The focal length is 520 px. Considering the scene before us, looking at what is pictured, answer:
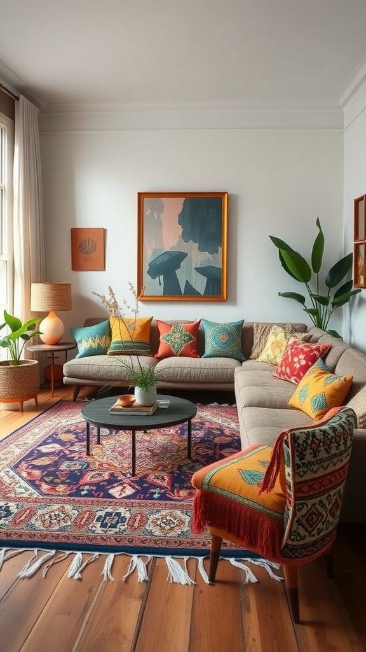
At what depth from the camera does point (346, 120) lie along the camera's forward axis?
209 inches

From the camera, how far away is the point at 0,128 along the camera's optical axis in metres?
5.04

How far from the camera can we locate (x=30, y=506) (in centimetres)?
271

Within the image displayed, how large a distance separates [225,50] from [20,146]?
2.23 metres

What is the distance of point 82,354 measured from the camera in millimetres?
5145

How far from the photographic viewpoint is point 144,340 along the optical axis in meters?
5.35

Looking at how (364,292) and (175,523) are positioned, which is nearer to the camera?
(175,523)

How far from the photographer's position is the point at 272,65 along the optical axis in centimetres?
448

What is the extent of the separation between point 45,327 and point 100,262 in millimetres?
997

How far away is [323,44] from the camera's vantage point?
4055mm

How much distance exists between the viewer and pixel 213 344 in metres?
5.15

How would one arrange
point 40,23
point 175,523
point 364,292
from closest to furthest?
point 175,523 → point 40,23 → point 364,292

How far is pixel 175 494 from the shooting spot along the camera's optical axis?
114 inches

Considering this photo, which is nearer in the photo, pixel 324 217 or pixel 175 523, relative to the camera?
pixel 175 523

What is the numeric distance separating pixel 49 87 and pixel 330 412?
4.46m

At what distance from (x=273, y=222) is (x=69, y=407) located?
284cm

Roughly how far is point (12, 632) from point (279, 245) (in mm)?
4156

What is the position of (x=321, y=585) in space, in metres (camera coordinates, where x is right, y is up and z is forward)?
(0.55, -1.03, 2.07)

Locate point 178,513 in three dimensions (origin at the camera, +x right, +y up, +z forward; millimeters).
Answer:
(-24, -951, 2654)

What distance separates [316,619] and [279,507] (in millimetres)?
412

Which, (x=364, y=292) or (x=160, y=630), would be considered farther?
(x=364, y=292)

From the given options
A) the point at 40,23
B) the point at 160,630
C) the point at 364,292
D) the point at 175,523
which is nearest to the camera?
the point at 160,630

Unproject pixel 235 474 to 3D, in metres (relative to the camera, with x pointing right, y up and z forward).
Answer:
(0.21, -0.59, 2.09)
